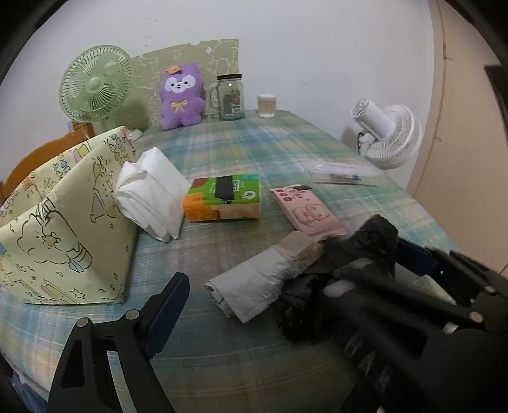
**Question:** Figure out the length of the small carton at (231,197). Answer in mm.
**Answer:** 71 millimetres.

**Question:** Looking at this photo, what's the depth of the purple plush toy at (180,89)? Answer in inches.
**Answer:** It's roughly 17.0 inches from the lens.

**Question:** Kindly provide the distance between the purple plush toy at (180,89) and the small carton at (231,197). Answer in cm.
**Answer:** Best guess: 47.9 centimetres.

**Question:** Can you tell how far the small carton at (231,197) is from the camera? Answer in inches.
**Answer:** The depth is 6.7 inches.

